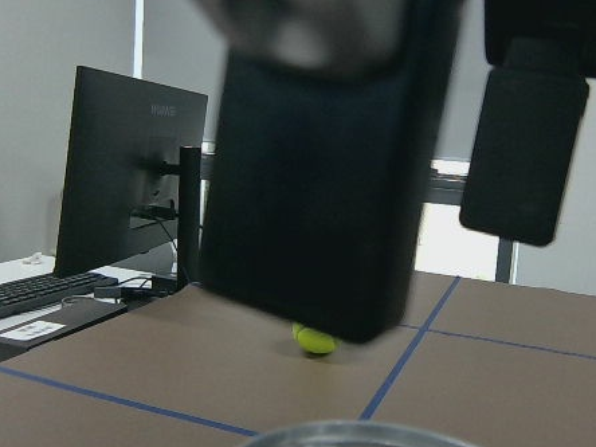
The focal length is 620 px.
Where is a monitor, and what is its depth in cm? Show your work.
Location: (134, 141)
Edges: (126, 256), (146, 81)
Apparent span = sqrt((146 - 126)^2 + (256 - 81)^2) = 176 px
Actual span: about 30.9 cm
Distance = focal length * actual span / apparent span = 620 * 30.9 / 176 = 108.9 cm
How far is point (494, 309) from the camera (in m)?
1.069
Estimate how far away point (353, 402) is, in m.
0.659
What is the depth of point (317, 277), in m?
0.080
